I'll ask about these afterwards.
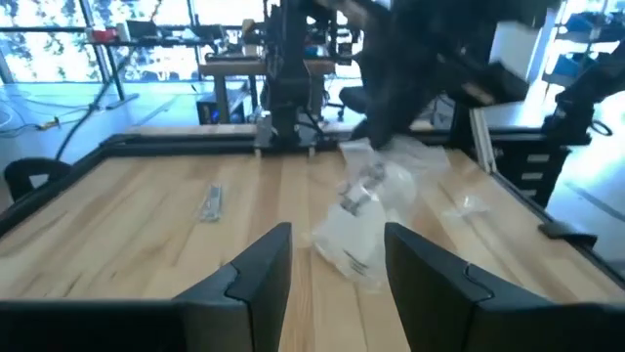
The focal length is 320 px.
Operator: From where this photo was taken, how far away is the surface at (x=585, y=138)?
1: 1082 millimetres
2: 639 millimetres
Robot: 2
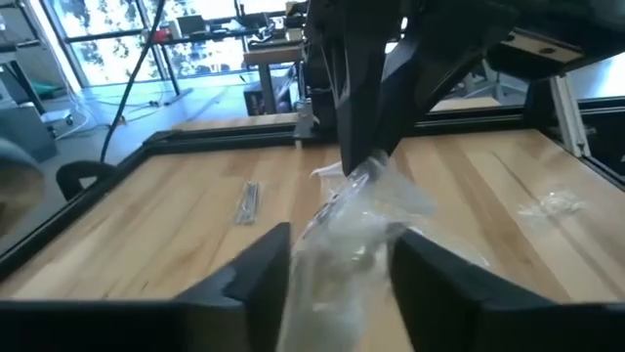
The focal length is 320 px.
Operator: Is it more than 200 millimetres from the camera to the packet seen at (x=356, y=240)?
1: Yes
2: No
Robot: 2
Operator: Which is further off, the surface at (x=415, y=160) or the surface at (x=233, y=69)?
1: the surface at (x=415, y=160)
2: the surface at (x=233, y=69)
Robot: 2
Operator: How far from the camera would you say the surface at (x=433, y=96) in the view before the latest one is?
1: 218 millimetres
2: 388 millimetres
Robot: 1
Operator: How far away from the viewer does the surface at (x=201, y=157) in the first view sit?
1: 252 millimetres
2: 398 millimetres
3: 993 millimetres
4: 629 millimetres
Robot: 4
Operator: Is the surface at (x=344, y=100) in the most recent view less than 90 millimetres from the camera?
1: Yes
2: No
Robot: 2
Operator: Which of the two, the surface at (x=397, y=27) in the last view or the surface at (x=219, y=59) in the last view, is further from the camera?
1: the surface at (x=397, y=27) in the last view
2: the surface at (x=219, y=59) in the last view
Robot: 2
